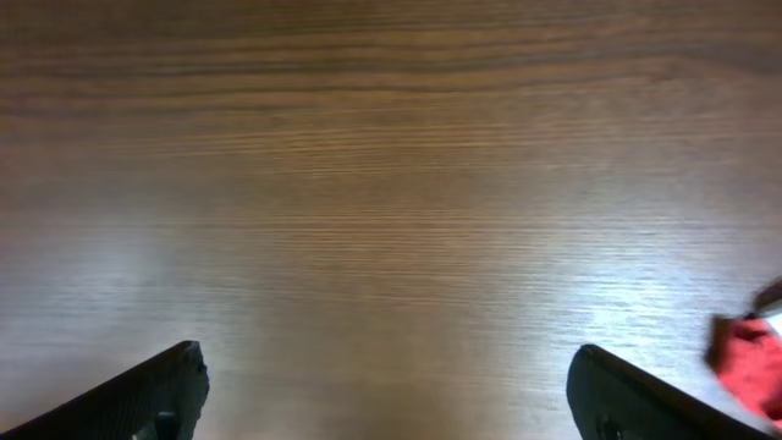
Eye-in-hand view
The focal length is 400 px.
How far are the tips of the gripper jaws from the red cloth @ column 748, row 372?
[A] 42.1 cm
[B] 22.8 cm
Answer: [B] 22.8 cm
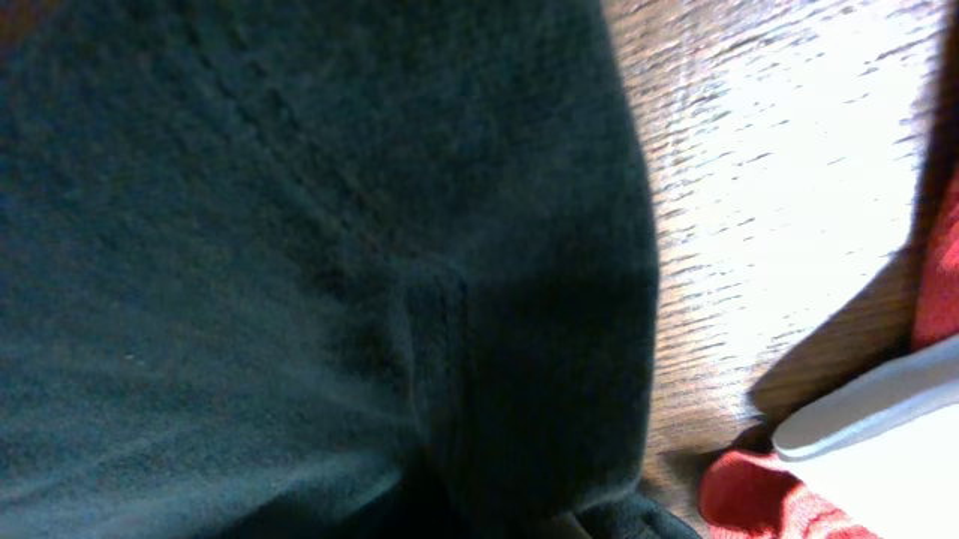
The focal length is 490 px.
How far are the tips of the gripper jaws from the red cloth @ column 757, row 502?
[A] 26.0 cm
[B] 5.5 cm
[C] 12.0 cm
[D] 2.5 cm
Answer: [B] 5.5 cm
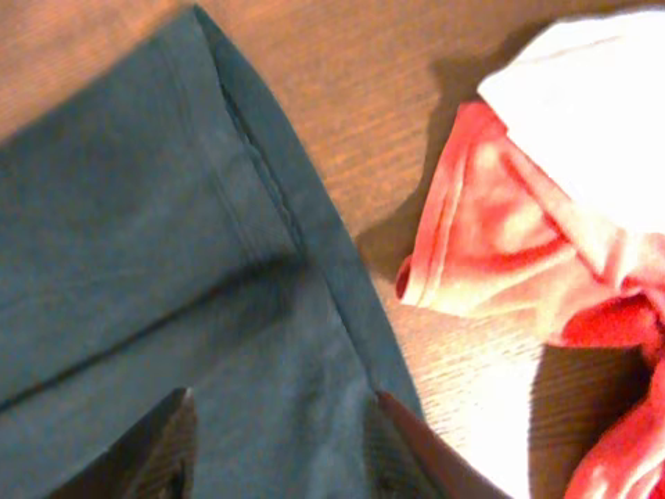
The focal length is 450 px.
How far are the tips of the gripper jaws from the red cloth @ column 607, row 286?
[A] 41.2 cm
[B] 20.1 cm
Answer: [B] 20.1 cm
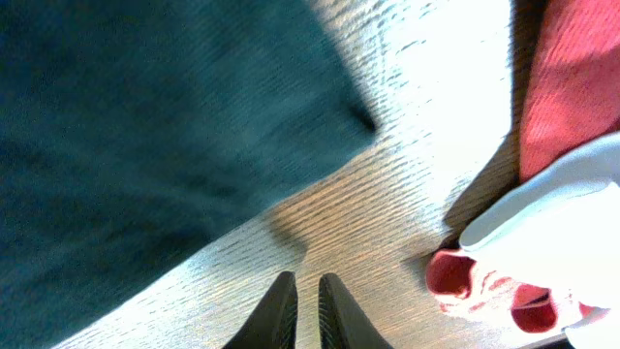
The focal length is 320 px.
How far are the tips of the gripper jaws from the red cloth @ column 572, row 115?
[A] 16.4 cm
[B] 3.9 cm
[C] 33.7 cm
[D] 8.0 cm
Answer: [D] 8.0 cm
